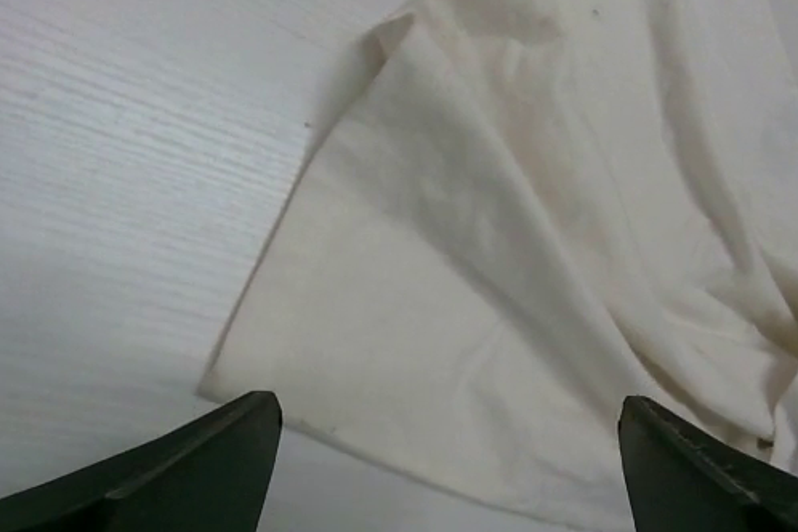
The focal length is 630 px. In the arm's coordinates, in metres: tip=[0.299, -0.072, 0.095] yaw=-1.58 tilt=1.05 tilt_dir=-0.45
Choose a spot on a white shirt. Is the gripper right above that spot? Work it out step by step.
White shirt: at (577, 236)
Spot straight below the gripper: (310, 389)
Offset right in the picture ≈ 0.105 m
Offset up in the picture ≈ 0.060 m
Picture right, in the arm's axes = (cos(yaw), sin(yaw)) = (cos(-1.58), sin(-1.58)) = (-0.009, -1.000)
Picture up, in the arm's axes = (-sin(yaw), cos(yaw)) = (1.000, -0.009)
Move = offset right × picture right + offset up × picture up = 0.105 × (-0.009, -1.000) + 0.060 × (1.000, -0.009) = (0.059, -0.106) m
Goal = tip + move = (0.299, -0.072) + (0.059, -0.106) = (0.358, -0.178) m
Distance to move = √(0.059² + (-0.106)²) = 0.121 m
Lined up (within 0.02 m)? 0.121 ≥ 0.02, so no
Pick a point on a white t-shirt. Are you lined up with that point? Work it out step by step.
White t-shirt: at (545, 268)
Spot straight below the gripper: (310, 389)
Offset right in the picture ≈ 0.085 m
Offset up in the picture ≈ 0.046 m
Picture right, in the arm's axes = (cos(yaw), sin(yaw)) = (cos(-1.58), sin(-1.58)) = (-0.009, -1.000)
Picture up, in the arm's axes = (-sin(yaw), cos(yaw)) = (1.000, -0.009)
Move = offset right × picture right + offset up × picture up = 0.085 × (-0.009, -1.000) + 0.046 × (1.000, -0.009) = (0.045, -0.085) m
Goal = tip + move = (0.299, -0.072) + (0.045, -0.085) = (0.344, -0.157) m
Distance to move = √(0.045² + (-0.085)²) = 0.096 m
Lined up (within 0.02 m)? 0.096 ≥ 0.02, so no
